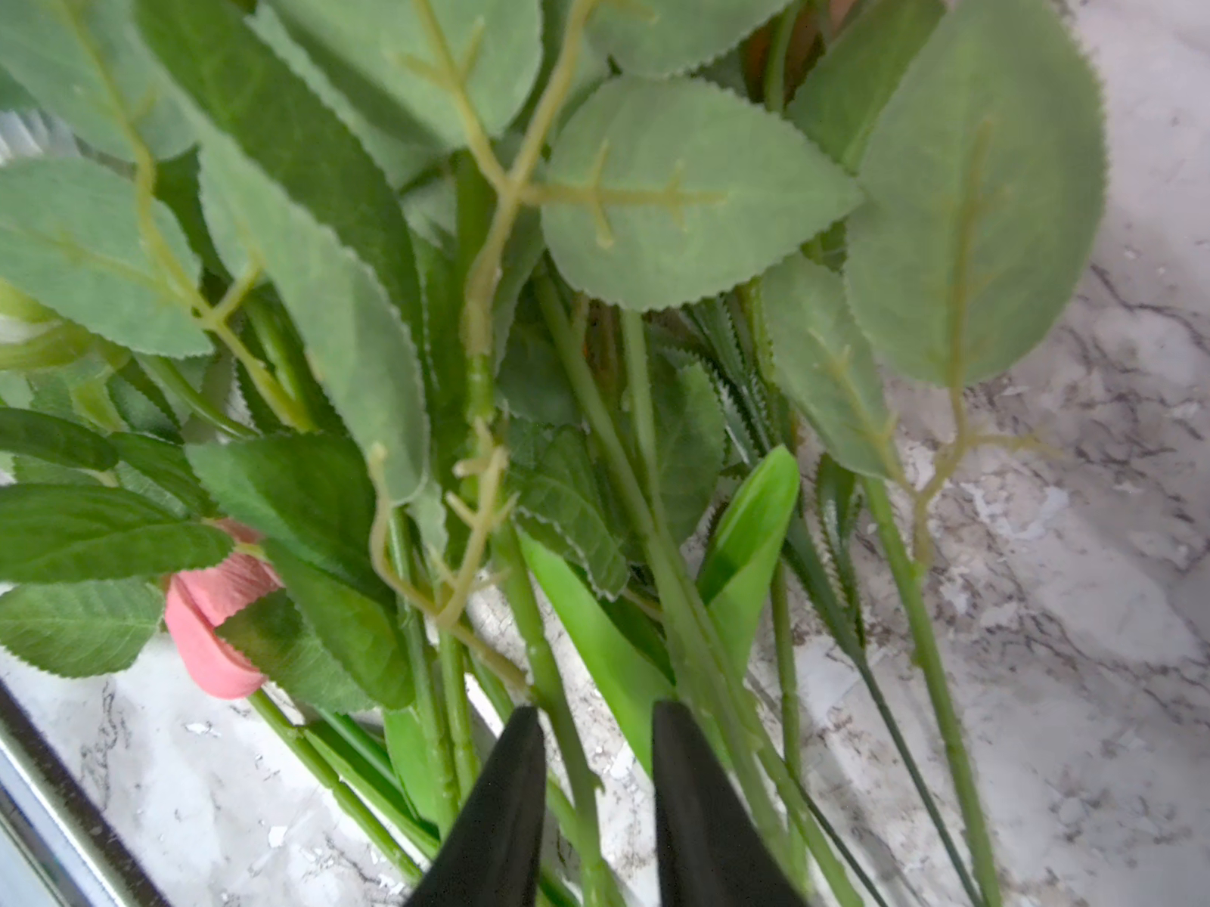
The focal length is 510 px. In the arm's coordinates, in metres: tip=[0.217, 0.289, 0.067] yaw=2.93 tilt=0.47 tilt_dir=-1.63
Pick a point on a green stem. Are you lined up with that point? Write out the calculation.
Green stem: pixel (907, 580)
Going straight down, the gripper lands at: (598, 670)
Offset right in the picture ≈ 0.076 m
Offset up in the picture ≈ 0.021 m
Picture right, in the arm's axes = (cos(yaw), sin(yaw)) = (cos(2.93), sin(2.93)) = (-0.978, 0.210)
Picture up, in the arm's axes = (-sin(yaw), cos(yaw)) = (-0.210, -0.978)
Move = offset right × picture right + offset up × picture up = 0.076 × (-0.978, 0.210) + 0.021 × (-0.210, -0.978) = (-0.079, -0.005) m
Target = tip + move = (0.217, 0.289) + (-0.079, -0.005) = (0.138, 0.284) m
Distance to move = √((-0.079)² + (-0.005)²) = 0.079 m
Lined up (within 0.02 m)? 0.079 ≥ 0.02, so no
